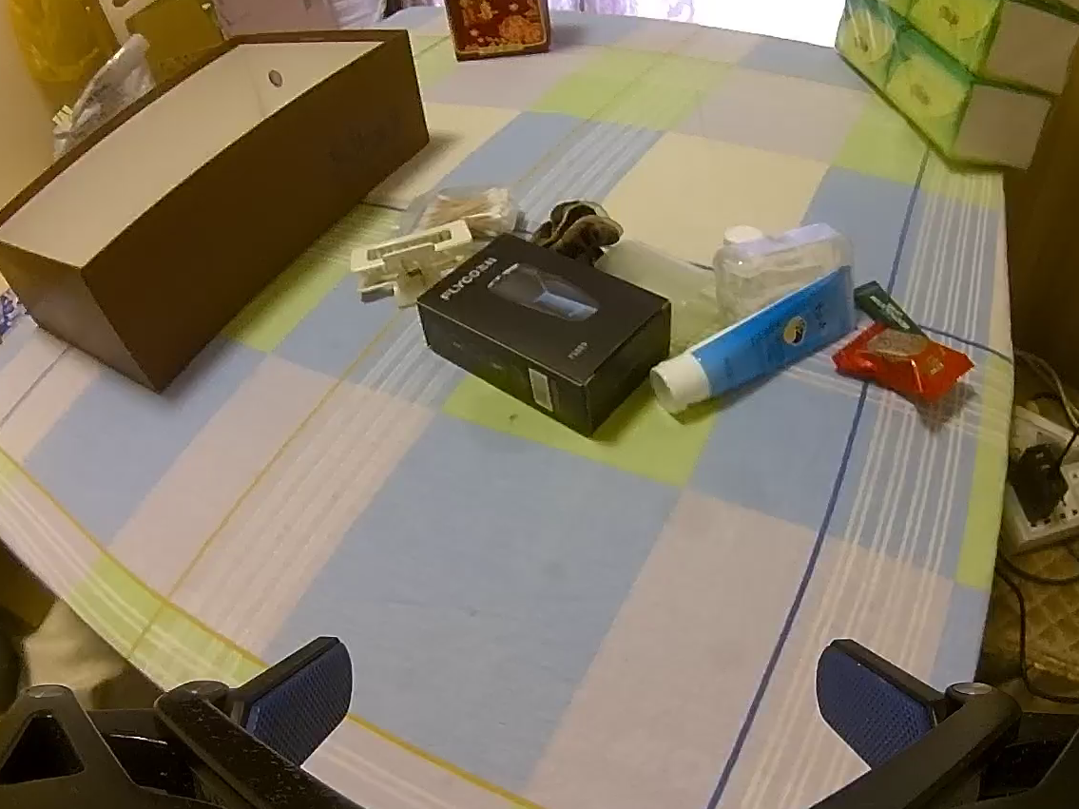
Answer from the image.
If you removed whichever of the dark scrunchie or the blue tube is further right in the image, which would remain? the dark scrunchie
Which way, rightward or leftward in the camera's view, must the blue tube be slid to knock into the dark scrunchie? leftward
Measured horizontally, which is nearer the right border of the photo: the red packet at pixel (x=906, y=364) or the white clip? the red packet
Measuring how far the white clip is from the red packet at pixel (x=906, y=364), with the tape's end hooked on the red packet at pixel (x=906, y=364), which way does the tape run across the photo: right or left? left
